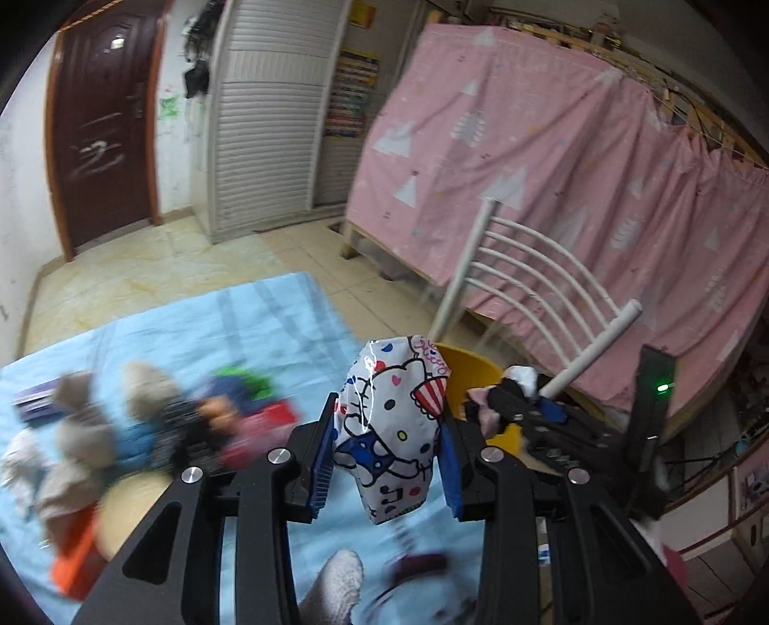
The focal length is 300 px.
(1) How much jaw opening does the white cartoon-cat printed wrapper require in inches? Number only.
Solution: 1.4
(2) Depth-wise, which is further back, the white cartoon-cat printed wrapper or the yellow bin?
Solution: yellow bin
